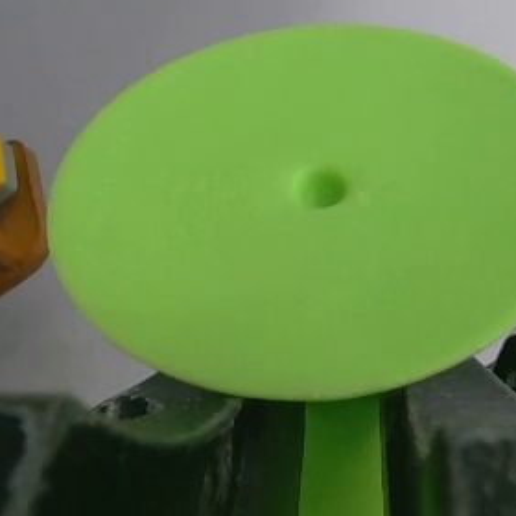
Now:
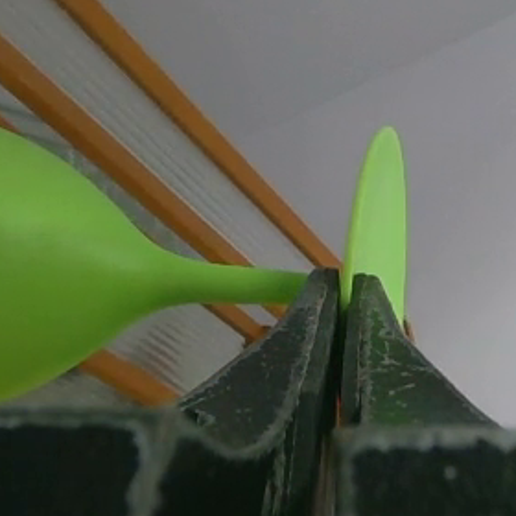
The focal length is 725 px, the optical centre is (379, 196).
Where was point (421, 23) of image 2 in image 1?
out of view
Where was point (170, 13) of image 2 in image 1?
out of view
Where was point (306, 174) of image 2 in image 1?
out of view
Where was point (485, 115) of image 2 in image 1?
out of view
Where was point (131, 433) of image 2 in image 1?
on the gripper
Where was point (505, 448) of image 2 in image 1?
on the gripper
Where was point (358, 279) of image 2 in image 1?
on the gripper
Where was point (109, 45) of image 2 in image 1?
out of view
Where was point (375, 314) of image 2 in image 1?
on the gripper
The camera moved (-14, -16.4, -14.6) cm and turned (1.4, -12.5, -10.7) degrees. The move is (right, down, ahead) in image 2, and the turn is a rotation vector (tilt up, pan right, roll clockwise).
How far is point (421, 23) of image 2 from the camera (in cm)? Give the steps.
Match in image 1: out of view, so can't triangulate
Estimated depth: about 86.8 cm
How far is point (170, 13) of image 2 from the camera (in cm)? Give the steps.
Match in image 1: out of view, so can't triangulate
Estimated depth: about 69.5 cm
